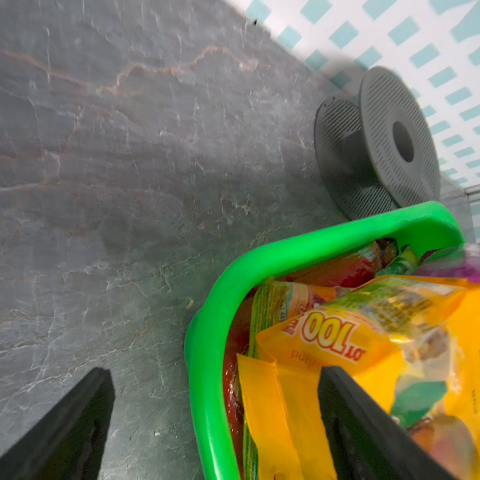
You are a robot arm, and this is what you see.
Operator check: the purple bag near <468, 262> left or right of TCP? Right
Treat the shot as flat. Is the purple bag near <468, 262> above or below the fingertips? Above
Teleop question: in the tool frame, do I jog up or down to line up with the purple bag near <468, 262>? Down
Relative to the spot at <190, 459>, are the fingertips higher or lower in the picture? Higher
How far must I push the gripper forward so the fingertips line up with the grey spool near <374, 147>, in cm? 25.7 centimeters
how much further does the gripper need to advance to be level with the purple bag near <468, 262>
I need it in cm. 12.9 centimeters
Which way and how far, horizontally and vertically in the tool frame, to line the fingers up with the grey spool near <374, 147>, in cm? 18.9 centimeters right, 3.1 centimeters up
